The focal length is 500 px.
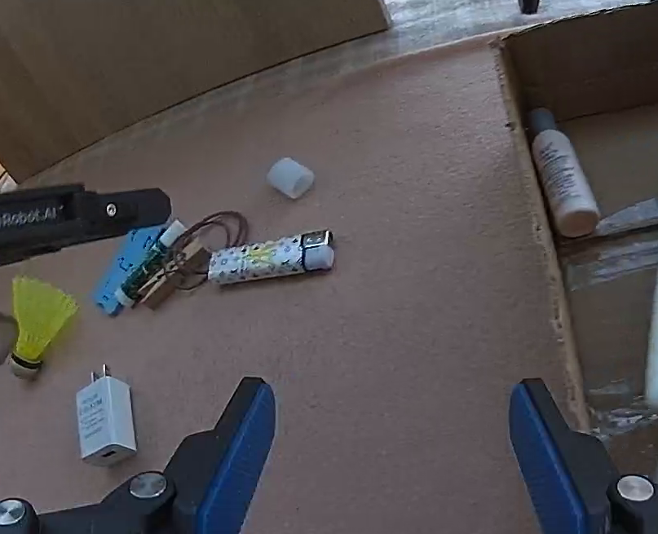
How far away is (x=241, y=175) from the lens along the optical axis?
35.5 centimetres

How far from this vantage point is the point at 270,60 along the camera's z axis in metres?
0.418

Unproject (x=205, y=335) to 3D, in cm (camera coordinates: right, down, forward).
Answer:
(-7.5, 4.1, 29.5)

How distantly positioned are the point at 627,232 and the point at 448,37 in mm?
211

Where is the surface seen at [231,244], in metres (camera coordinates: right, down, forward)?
(-0.063, -0.014, 0.322)

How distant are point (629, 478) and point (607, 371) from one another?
125mm

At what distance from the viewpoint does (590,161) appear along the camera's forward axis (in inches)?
8.89

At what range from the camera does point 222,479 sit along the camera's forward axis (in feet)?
0.273

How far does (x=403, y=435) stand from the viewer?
21.0 cm

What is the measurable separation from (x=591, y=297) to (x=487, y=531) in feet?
0.357

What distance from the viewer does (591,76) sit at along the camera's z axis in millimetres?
219

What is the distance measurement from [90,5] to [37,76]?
0.128 meters

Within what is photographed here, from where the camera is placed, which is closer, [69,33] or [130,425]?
[130,425]

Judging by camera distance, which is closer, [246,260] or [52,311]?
[246,260]

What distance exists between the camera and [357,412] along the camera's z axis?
226 millimetres

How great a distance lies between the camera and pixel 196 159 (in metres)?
0.397

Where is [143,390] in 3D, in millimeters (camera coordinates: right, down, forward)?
(-119, 77, 299)

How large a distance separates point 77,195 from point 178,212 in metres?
0.186

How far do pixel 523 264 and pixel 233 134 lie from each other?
0.852ft

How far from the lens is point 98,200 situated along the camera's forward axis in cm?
21.8

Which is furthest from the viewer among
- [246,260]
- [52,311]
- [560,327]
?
[52,311]

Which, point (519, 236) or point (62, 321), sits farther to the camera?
point (62, 321)

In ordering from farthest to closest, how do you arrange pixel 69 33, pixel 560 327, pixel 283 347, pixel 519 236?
pixel 69 33 → pixel 283 347 → pixel 519 236 → pixel 560 327
